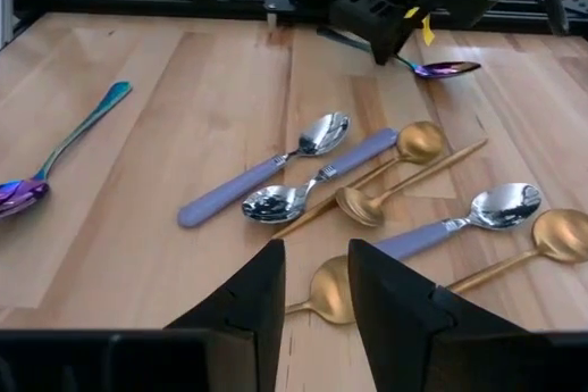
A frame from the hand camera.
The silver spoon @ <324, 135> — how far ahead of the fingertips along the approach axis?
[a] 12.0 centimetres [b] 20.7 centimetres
[b] 20.7 centimetres
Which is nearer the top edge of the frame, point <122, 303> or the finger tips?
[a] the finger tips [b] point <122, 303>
[a] the finger tips
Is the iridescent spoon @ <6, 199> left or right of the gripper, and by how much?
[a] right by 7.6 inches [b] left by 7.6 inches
[b] left by 7.6 inches
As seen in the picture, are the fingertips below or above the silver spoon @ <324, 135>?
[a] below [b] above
[a] below
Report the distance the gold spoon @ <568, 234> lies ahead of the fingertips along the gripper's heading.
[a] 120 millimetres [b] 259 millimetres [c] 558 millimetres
[a] 120 millimetres
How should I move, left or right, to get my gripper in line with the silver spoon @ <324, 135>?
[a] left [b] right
[b] right
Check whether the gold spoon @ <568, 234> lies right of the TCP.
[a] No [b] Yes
[b] Yes
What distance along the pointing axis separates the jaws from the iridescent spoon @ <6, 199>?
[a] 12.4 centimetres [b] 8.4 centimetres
[a] 12.4 centimetres
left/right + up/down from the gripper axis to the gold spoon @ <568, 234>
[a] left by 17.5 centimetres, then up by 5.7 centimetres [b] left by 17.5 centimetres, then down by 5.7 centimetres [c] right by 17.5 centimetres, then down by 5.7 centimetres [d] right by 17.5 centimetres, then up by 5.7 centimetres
[c] right by 17.5 centimetres, then down by 5.7 centimetres
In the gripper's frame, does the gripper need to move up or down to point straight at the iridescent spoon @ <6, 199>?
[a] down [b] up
[a] down
